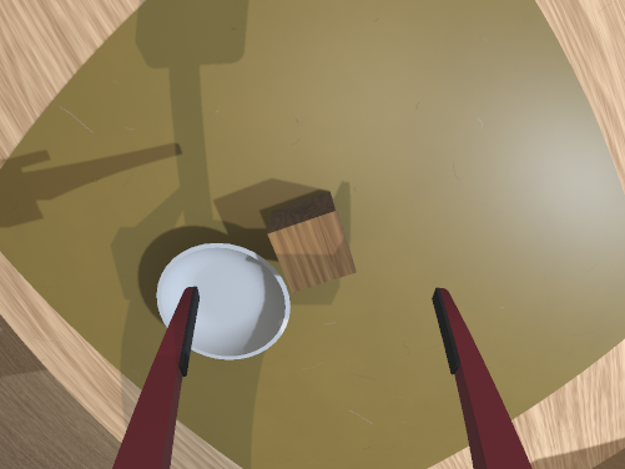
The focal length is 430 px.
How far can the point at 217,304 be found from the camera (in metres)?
0.28

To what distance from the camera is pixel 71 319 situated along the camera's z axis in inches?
11.31

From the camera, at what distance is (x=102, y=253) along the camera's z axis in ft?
0.88

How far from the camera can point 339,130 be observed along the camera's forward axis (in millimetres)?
246

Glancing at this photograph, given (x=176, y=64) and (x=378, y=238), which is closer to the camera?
(x=176, y=64)

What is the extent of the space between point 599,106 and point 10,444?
230.7 cm

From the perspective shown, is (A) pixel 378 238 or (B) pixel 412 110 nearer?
(B) pixel 412 110

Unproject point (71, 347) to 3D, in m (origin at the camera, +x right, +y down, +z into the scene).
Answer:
(-0.192, 0.090, 0.299)

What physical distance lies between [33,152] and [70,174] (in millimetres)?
33

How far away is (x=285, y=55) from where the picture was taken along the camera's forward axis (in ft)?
0.75

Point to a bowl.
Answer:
[227,299]

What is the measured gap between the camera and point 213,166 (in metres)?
0.25

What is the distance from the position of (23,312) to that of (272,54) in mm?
271

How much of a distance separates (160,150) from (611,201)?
31.7 cm

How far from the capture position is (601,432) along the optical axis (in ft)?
1.21

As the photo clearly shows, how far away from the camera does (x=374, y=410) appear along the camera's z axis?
1.075ft

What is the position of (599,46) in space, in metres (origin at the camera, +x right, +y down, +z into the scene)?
(0.195, -0.128, 0.228)

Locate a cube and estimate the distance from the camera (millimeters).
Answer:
[311, 242], 230 millimeters
